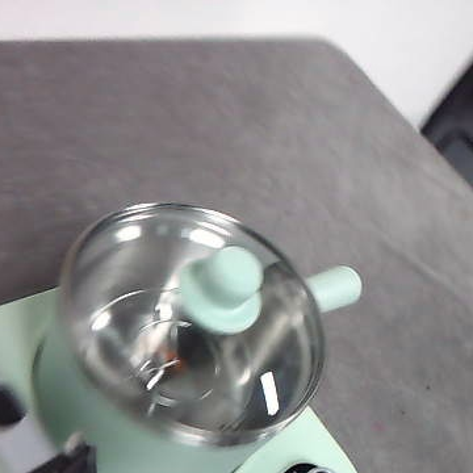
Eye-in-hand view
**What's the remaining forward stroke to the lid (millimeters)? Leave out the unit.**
195

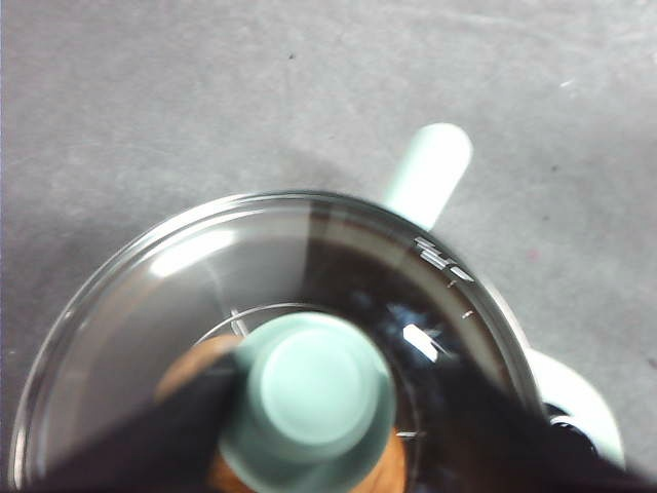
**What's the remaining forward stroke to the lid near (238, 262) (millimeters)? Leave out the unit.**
57

